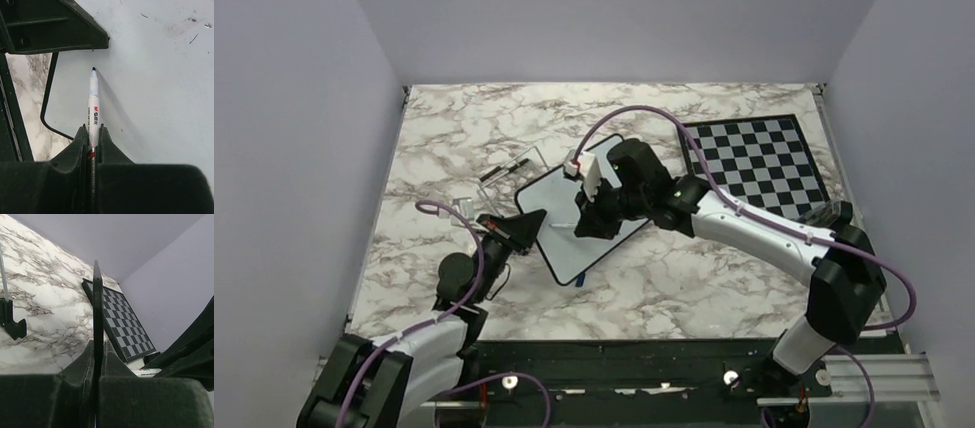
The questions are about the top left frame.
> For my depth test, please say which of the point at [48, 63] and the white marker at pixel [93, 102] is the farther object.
The point at [48, 63].
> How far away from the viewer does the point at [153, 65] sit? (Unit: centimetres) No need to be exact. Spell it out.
Fifteen centimetres.
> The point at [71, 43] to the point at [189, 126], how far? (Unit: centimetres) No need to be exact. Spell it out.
Fourteen centimetres.
